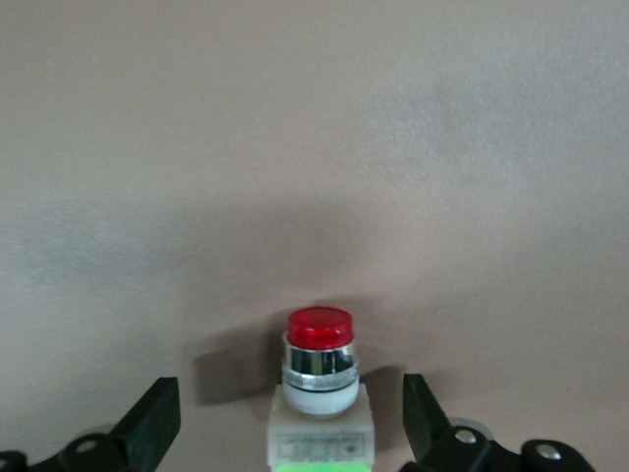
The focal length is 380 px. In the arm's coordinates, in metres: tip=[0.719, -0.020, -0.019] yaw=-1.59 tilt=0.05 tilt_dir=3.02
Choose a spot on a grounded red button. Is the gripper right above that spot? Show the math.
Grounded red button: pixel (318, 388)
Where the gripper would land: (293, 384)
Gap right in the image ≈ 0.012 m
Gap up in the image ≈ 0.015 m
Image right, in the arm's axes = (cos(yaw), sin(yaw)) = (cos(-1.59), sin(-1.59)) = (-0.019, -1.000)
Image up, in the arm's axes = (-sin(yaw), cos(yaw)) = (1.000, -0.019)
Move = gap right * image right + gap up * image up = 0.012 * (-0.019, -1.000) + 0.015 * (1.000, -0.019) = (0.015, -0.012) m
Target = tip + move = (0.719, -0.020) + (0.015, -0.012) = (0.734, -0.032) m
Distance to move = sqrt(0.015^2 + (-0.012)^2) = 0.019 m
Lined up (within 0.02 m)? 0.019 < 0.02, so yes
